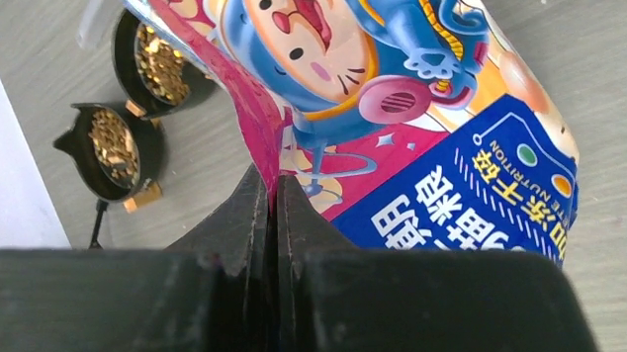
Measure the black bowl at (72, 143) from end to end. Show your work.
Physical span ≈ 13.4 cm
Edges: (72, 127), (157, 179)
Span in pixels = √((157 - 72)² + (179 - 127)²) = 100 px
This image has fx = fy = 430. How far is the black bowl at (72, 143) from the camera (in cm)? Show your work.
Distance = focal length × physical span / span in pixels = 430 × 13.4 / 100 = 57.6 cm
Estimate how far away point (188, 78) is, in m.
0.43
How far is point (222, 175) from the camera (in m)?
0.51
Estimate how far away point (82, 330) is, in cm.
3.1
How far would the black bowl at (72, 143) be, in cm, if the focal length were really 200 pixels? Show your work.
Distance = focal length × physical span / span in pixels = 200 × 13.4 / 100 = 26.8 cm
